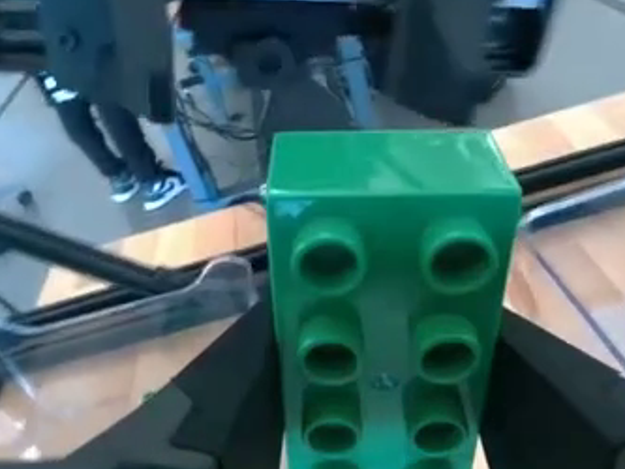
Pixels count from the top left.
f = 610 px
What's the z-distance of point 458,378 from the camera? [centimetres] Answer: 8.3 cm.
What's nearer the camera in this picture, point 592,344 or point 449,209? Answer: Point 449,209.
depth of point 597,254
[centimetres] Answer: 50.3 cm.
